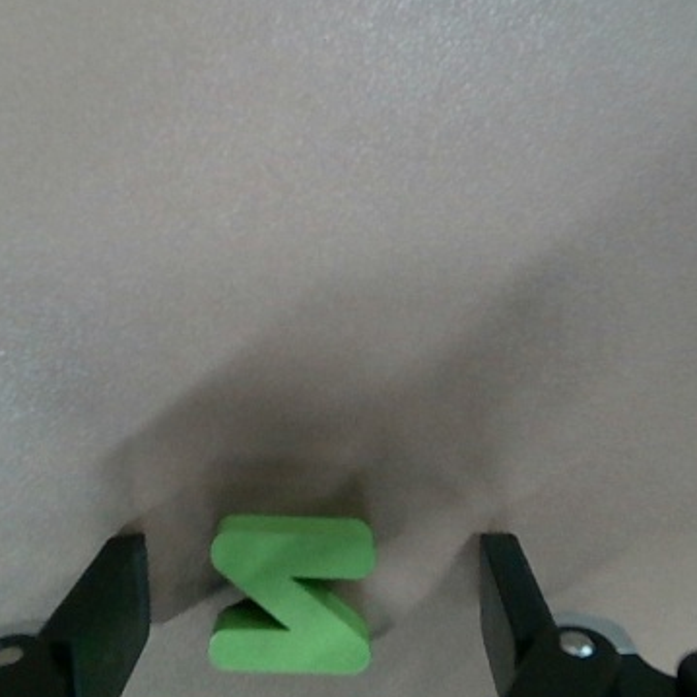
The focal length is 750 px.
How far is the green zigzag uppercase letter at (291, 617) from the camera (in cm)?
14.8
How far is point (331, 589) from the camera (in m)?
0.153
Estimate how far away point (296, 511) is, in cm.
15.1
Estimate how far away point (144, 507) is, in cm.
15.0
